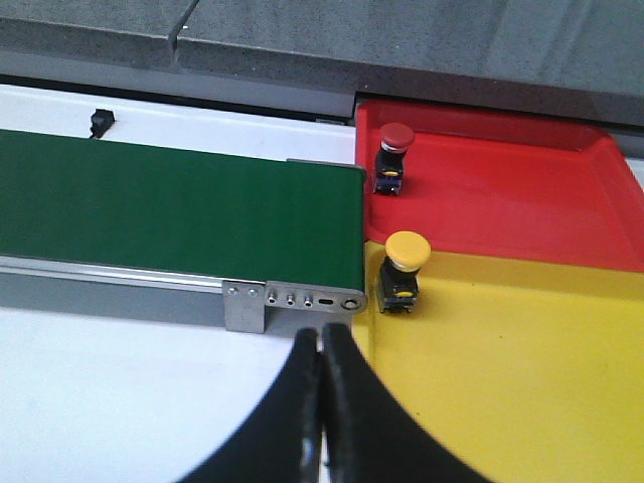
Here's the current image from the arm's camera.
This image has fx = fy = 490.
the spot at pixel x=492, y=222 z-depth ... 543 millimeters
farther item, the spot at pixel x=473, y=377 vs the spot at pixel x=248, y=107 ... The spot at pixel x=248, y=107
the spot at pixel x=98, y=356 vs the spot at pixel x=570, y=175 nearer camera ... The spot at pixel x=98, y=356
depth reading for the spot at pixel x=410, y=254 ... 401 millimeters
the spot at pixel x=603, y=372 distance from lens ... 425 millimeters
